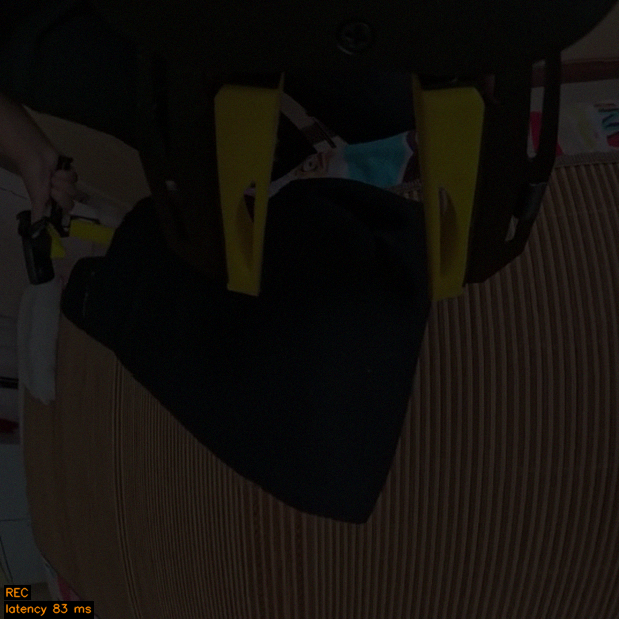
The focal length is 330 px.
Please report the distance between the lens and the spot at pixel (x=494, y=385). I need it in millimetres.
202mm
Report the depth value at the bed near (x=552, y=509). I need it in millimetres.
163mm
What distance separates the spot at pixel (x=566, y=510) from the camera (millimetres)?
157mm
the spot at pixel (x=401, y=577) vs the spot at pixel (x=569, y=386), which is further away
the spot at pixel (x=401, y=577)
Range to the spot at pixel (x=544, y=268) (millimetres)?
193mm
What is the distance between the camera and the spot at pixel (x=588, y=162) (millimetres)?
176mm
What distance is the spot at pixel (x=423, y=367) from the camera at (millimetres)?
231mm
